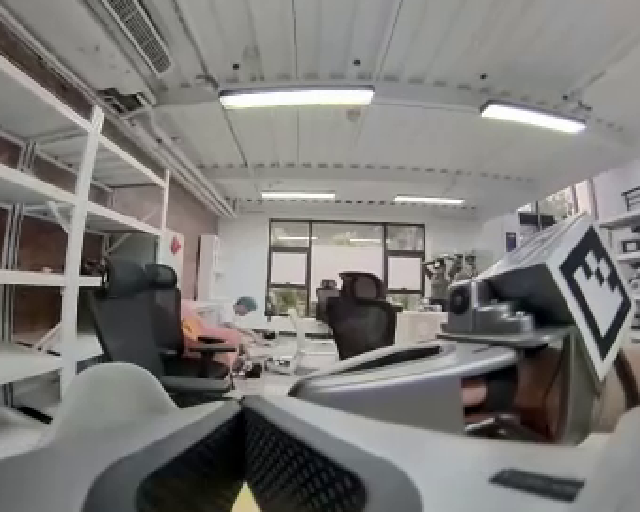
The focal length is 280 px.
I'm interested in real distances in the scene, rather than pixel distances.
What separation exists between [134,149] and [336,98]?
1980 millimetres

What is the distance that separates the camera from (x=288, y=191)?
4341 mm

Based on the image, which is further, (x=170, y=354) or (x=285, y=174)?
(x=285, y=174)

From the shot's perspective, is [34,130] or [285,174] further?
[285,174]

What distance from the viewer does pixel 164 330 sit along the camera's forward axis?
1.624 m

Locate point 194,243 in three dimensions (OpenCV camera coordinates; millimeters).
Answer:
(-1942, -206, 4157)

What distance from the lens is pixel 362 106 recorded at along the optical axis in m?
2.568

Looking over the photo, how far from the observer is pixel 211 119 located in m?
2.612

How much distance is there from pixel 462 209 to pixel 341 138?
314.9 cm

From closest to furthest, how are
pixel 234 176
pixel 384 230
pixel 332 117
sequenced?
pixel 332 117
pixel 234 176
pixel 384 230

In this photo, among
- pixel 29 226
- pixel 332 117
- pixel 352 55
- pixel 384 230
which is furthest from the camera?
pixel 384 230

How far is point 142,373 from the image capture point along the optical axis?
66.9 cm

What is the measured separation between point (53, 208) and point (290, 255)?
3878mm

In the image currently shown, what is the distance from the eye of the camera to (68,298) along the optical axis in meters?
0.949

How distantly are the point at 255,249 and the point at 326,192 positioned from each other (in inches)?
58.48

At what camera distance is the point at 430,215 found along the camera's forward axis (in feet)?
16.844

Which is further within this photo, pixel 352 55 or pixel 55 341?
pixel 352 55

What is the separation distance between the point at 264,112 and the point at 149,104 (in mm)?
1111

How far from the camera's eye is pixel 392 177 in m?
3.993

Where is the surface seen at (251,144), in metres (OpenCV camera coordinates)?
(-0.767, -1.357, 3.224)

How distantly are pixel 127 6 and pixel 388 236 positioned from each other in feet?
15.337

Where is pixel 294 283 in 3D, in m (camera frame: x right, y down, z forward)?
(-0.412, 0.456, 4.770)

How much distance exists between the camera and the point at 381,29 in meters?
1.687
